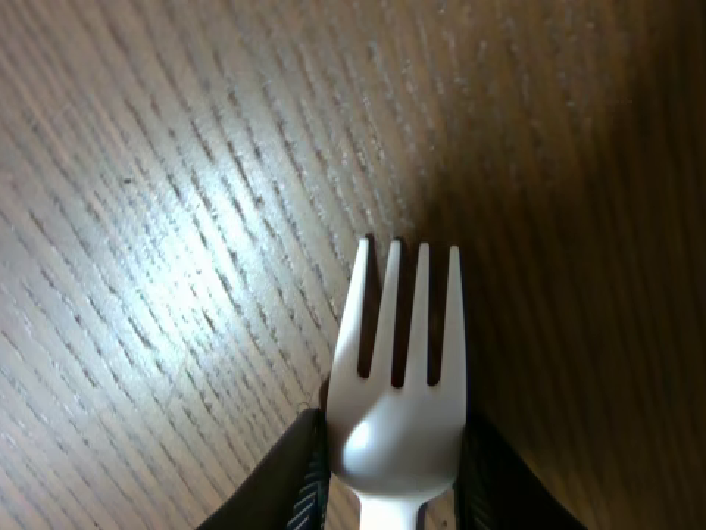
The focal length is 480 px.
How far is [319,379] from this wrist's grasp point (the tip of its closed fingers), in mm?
16

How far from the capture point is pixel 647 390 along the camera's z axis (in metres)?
0.087

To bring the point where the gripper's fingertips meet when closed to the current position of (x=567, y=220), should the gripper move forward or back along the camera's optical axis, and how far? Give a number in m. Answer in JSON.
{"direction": "back", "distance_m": 0.018}

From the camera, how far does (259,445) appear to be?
0.105m

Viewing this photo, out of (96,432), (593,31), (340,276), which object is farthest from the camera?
(96,432)

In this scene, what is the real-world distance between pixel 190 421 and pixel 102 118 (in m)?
0.063

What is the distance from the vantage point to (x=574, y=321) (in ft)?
0.274

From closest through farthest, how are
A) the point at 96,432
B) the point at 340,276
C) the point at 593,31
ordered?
the point at 593,31 < the point at 340,276 < the point at 96,432

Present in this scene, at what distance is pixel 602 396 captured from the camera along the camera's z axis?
8.8 centimetres

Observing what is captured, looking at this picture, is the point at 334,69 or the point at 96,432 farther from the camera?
the point at 96,432

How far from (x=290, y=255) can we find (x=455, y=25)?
0.046m

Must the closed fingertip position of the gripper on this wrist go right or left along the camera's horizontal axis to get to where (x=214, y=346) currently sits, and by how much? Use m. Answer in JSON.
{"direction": "left", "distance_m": 0.032}

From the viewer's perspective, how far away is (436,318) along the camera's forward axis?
8.5 cm

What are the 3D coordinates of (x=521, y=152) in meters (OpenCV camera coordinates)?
(0.027, -0.018, 0.075)

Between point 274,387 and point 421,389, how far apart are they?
0.032 meters

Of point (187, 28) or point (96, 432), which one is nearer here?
point (187, 28)

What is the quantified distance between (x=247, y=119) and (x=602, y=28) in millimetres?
56

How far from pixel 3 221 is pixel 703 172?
12.2 cm

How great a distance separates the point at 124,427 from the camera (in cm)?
10.8

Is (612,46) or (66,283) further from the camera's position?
(66,283)

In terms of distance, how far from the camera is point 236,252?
0.088 meters

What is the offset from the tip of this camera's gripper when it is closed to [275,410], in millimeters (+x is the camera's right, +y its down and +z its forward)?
(-21, -4, 5)

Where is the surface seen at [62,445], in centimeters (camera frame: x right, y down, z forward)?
(-6.6, 4.1, 11.2)

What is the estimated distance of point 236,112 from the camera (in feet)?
0.259

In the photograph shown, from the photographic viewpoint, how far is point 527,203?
3.04 inches

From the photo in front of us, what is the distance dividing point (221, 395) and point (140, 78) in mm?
62

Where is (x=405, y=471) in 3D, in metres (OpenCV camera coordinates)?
(0.009, 0.037, 0.084)
